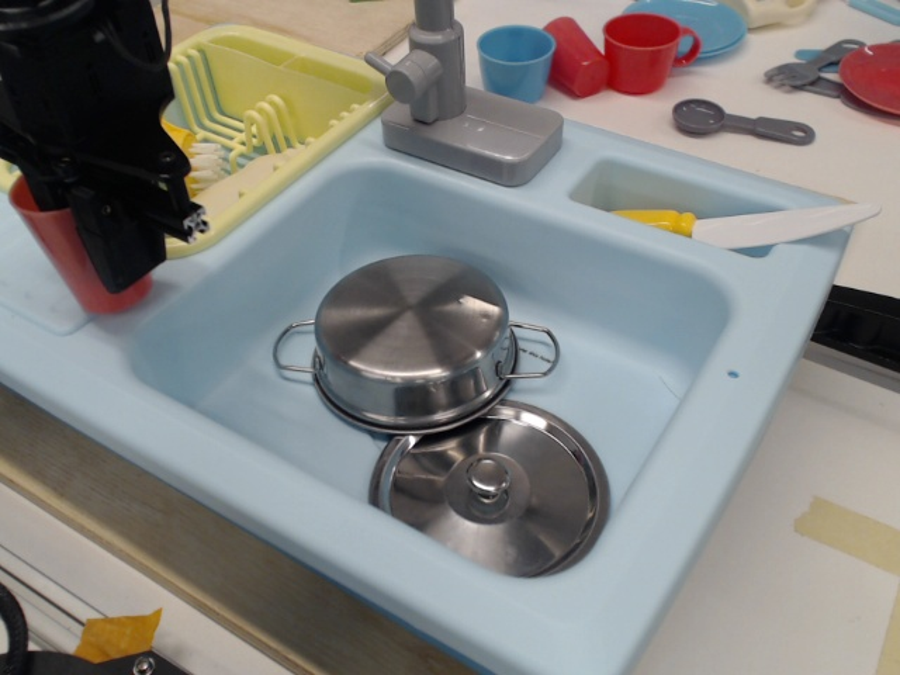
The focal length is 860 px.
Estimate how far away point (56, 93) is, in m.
0.260
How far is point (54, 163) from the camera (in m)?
0.296
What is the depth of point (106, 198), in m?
0.282
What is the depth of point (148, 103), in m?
0.292
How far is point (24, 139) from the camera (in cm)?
29.5
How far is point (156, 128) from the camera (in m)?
0.282
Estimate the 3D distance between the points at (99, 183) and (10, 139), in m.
0.050
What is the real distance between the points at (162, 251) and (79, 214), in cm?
3.8
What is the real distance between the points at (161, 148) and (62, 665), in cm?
16.4
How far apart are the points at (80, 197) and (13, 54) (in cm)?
4.7
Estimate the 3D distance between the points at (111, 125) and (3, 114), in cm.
3.7
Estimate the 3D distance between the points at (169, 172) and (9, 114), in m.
0.066
